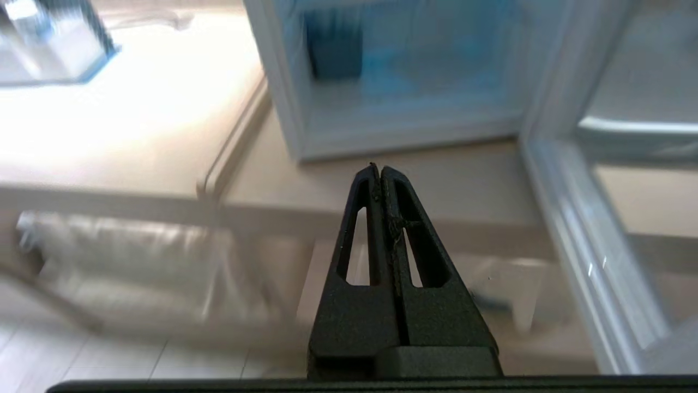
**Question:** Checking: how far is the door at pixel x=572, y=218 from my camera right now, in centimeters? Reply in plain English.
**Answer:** Measured from the camera, the door at pixel x=572, y=218 is 38.0 cm away.

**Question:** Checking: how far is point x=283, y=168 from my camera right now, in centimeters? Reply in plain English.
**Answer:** Measured from the camera, point x=283, y=168 is 55.5 cm away.

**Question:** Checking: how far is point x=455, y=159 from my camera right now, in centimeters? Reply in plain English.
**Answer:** Measured from the camera, point x=455, y=159 is 53.2 cm away.

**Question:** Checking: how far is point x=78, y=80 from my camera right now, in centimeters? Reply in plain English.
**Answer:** Measured from the camera, point x=78, y=80 is 79.8 cm away.

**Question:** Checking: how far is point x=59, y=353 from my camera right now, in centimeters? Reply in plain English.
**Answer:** Measured from the camera, point x=59, y=353 is 134.0 cm away.

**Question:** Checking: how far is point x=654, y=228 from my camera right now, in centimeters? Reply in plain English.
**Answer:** Measured from the camera, point x=654, y=228 is 43.0 cm away.

